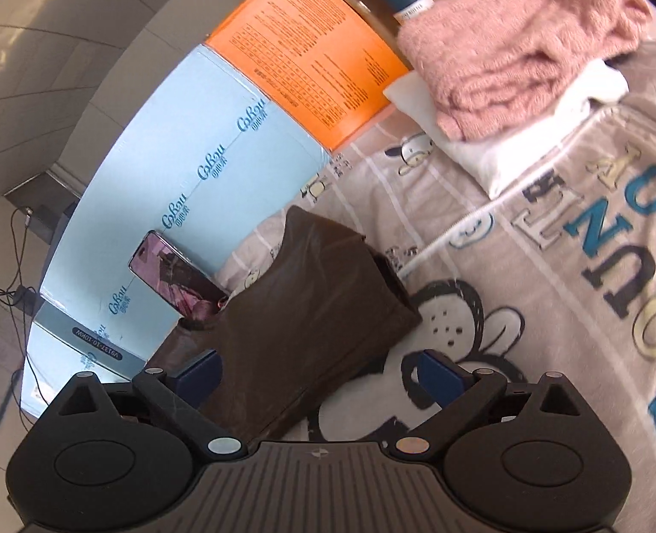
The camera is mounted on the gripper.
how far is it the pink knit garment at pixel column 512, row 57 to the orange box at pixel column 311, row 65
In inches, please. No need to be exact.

~14 in

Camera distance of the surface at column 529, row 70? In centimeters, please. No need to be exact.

~16 cm

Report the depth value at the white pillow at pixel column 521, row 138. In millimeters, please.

~182 mm

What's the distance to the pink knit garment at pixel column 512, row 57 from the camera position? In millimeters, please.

~158 mm

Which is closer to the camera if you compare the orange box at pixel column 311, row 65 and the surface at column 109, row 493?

the surface at column 109, row 493

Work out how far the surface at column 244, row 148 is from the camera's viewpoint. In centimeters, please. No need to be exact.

~42 cm

